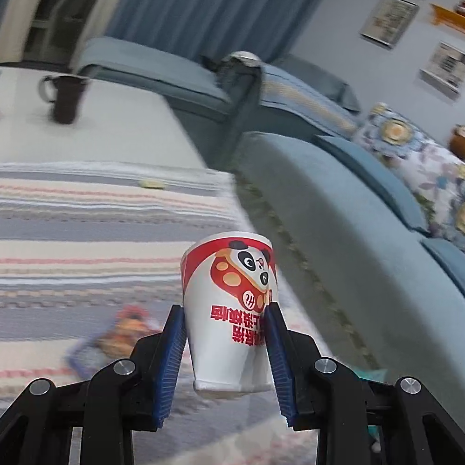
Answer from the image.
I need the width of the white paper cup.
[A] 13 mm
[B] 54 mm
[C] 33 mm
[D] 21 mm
[C]
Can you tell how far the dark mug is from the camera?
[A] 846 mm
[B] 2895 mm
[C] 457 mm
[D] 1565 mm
[C]
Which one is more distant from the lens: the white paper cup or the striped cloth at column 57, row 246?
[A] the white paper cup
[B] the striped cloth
[B]
